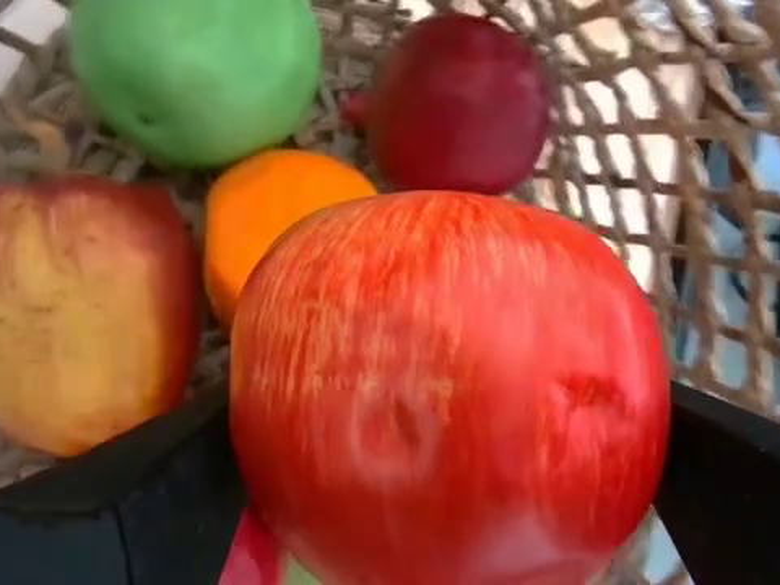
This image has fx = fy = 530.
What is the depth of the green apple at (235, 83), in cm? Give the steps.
True size ≈ 7.7 cm
Edge pixels: (82, 83), (319, 83)
Size in pixels = 319 − 82 = 237 px
Depth = focal length × true size ÷ size in pixels = 530 × 7.7 ÷ 237 = 17.2 cm
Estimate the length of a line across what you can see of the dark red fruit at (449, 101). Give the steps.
True size ≈ 8.7 cm
Edge pixels: (350, 98), (550, 106)
Size in pixels = √((550 − 350)² + (106 − 98)²) = 200 px
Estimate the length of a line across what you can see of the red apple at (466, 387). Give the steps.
True size ≈ 6.7 cm
Edge pixels: (229, 387), (670, 387)
Size in pixels = 670 − 229 = 441 px
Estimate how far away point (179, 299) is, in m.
0.164
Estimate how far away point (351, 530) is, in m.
0.071
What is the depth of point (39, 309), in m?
0.135
